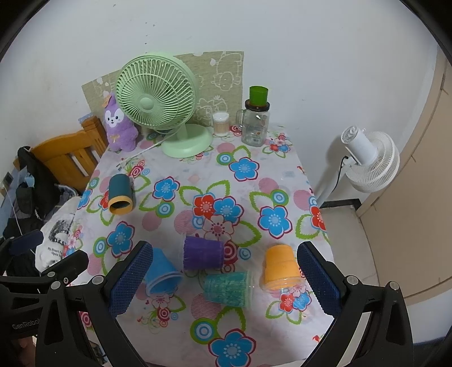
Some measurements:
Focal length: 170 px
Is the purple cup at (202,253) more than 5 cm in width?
Yep.
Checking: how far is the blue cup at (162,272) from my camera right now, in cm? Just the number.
25.8
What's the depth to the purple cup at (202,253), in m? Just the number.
0.285
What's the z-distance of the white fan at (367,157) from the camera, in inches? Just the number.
19.7
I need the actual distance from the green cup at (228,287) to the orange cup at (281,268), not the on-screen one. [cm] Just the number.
9.4
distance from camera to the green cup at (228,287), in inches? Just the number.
9.7
